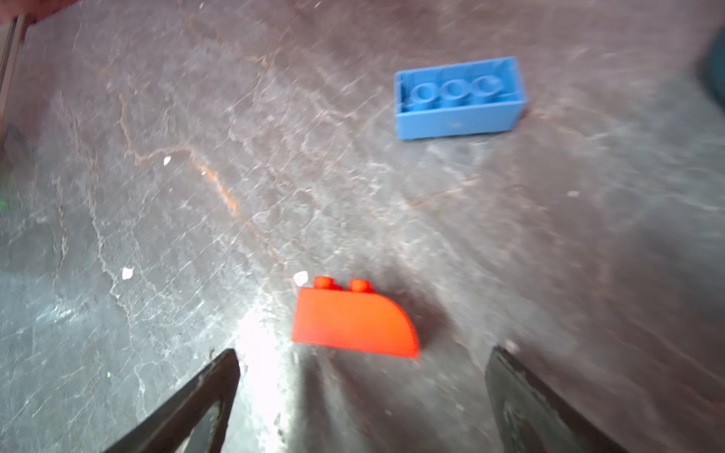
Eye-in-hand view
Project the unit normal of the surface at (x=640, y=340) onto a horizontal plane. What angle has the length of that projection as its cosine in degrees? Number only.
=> 90
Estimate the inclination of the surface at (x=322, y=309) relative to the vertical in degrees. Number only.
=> 88
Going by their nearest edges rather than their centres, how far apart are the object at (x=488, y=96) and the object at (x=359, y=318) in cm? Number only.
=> 8.3
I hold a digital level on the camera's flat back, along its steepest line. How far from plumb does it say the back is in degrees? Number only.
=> 66
